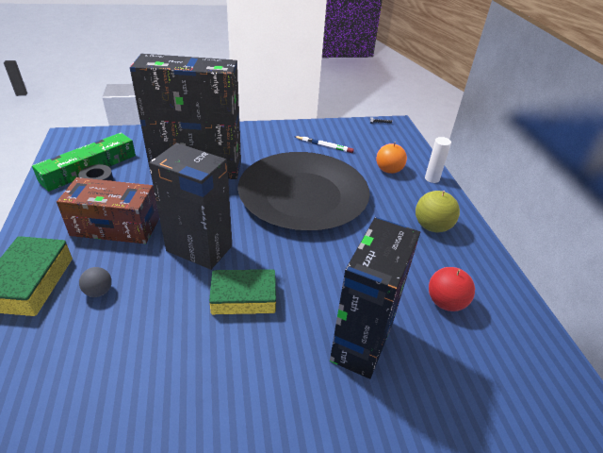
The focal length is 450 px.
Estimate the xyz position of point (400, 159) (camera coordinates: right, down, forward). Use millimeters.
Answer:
(198, -132, 900)

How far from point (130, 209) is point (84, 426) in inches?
12.22

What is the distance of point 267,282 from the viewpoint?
651 millimetres

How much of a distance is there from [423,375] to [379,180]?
435mm

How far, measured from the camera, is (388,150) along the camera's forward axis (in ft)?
2.961

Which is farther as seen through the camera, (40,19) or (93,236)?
(40,19)

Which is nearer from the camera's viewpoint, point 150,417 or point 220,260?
point 150,417

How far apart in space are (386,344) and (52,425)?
418mm

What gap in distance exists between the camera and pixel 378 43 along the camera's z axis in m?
4.228

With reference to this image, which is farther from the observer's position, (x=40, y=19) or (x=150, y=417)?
(x=40, y=19)

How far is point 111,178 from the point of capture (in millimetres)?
856

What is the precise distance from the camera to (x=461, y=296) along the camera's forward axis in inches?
24.85

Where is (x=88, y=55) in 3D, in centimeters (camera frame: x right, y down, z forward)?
(-172.6, -138.3, 365.1)

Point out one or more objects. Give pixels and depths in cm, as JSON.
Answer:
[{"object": "plate", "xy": [303, 191], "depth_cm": 86.7}]

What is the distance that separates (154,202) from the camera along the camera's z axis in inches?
29.73

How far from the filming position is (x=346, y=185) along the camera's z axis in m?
0.880

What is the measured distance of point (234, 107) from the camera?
79.7cm

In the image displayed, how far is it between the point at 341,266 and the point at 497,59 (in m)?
0.625
